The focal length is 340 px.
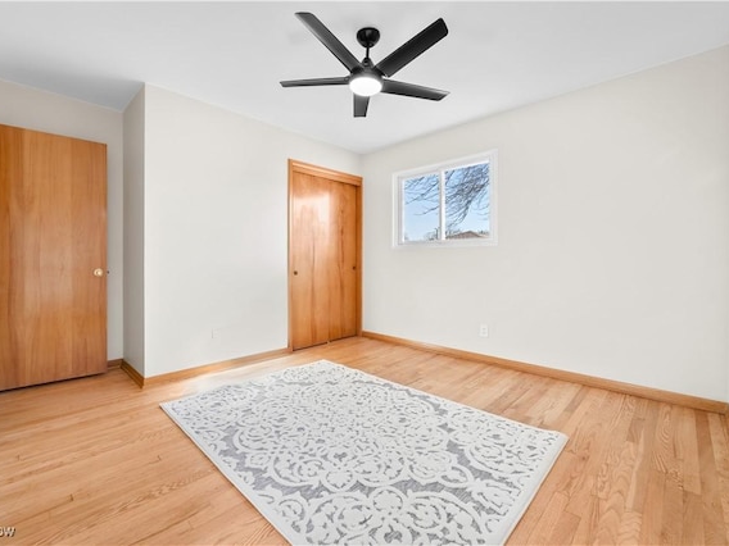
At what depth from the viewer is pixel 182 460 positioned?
1.74 m

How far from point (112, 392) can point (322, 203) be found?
2893 millimetres

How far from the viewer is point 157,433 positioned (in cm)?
200

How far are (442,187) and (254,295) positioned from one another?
245 centimetres

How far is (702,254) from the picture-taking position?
245 centimetres

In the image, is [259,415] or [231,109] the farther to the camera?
[231,109]

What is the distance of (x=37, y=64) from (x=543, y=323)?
4.63 meters

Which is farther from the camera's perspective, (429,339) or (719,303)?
(429,339)

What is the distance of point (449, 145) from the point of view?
385cm

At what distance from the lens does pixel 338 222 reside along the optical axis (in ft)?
14.8

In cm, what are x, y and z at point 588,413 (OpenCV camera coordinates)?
(154, 97, 238)

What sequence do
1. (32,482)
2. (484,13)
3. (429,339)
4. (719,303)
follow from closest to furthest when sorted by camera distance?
(32,482), (484,13), (719,303), (429,339)

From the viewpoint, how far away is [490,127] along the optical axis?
351cm

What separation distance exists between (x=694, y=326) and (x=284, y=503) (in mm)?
2960

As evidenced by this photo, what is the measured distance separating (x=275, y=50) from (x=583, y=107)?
2.56m

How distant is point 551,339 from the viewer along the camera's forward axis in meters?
3.12

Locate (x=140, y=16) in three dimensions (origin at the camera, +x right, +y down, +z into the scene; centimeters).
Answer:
(-136, -156, 201)

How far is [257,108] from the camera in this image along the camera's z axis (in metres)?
3.25

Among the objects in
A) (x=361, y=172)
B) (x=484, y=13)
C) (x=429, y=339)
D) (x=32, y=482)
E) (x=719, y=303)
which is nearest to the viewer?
(x=32, y=482)

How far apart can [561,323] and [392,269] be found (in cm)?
201

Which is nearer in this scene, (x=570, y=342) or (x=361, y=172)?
(x=570, y=342)

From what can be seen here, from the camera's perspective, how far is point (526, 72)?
106 inches

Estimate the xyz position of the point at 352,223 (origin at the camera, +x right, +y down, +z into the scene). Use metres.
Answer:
(-0.18, -0.69, 4.72)
